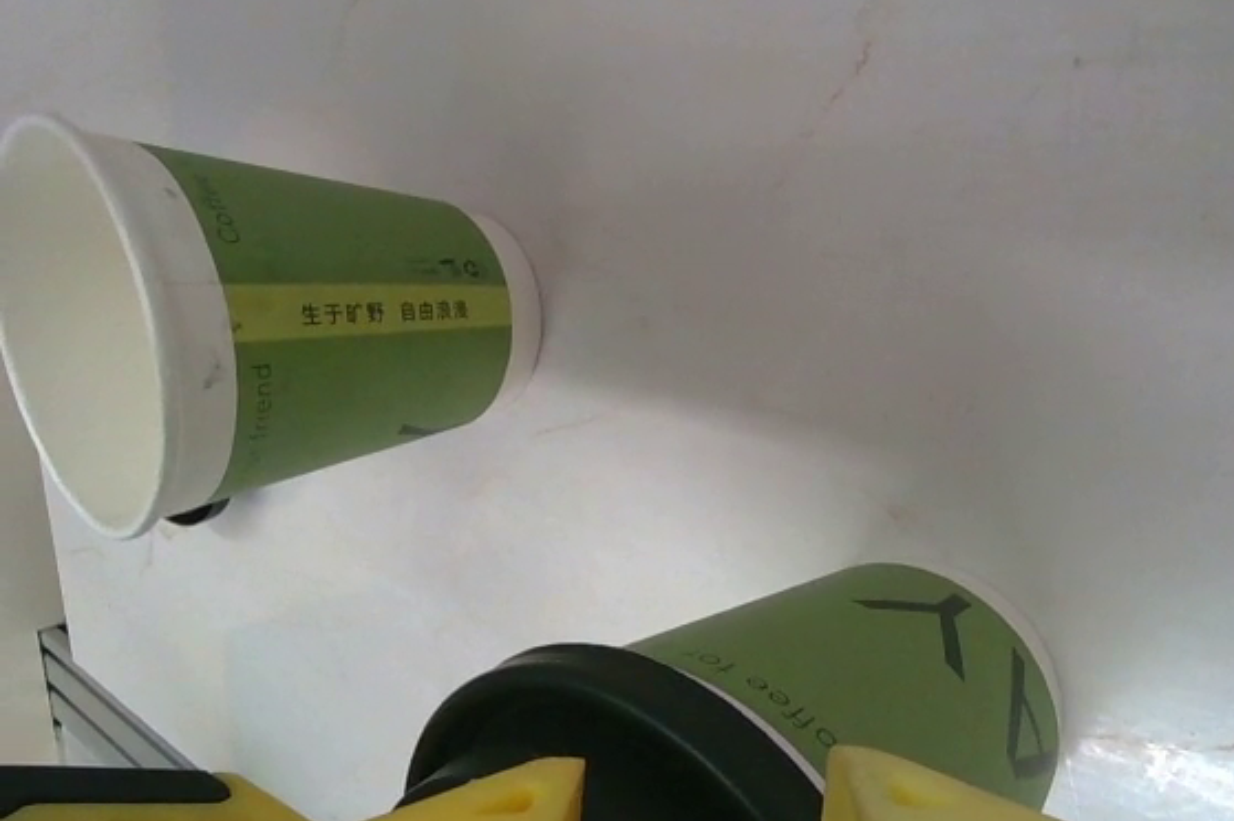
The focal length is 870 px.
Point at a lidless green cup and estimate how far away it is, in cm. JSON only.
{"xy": [224, 327], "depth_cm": 16.9}
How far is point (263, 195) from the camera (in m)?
0.188
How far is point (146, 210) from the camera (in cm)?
16.1
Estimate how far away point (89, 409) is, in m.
0.211
